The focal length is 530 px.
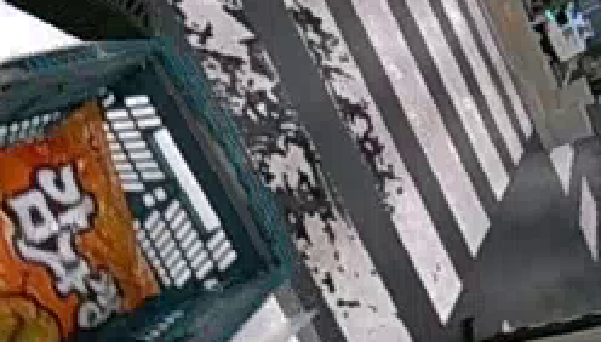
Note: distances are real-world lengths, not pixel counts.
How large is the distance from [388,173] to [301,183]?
74.8cm

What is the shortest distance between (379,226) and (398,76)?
3.876 feet

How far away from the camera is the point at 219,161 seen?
1.308 feet

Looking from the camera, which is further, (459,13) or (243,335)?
(459,13)

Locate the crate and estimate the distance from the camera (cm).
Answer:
(231, 156), 39.9 cm

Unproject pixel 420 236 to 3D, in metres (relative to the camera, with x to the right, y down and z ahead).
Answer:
(0.624, 0.340, 2.677)

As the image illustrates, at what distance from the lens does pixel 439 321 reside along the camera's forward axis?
8.304 feet

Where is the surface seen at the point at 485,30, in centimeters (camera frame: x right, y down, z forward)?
(204.3, -155.1, 566.6)

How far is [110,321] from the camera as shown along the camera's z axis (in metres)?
0.40

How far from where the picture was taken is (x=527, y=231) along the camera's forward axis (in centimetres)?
426.7

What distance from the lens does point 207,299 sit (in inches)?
16.27

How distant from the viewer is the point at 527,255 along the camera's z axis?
4.04m

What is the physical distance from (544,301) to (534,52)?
4.04 metres

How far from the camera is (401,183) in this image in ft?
8.88

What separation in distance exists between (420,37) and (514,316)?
2.06 meters

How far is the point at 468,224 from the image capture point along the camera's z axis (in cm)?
325.7

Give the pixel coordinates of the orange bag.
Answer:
[18,253]

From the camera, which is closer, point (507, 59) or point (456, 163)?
point (456, 163)

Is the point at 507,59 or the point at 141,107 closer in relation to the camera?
the point at 141,107
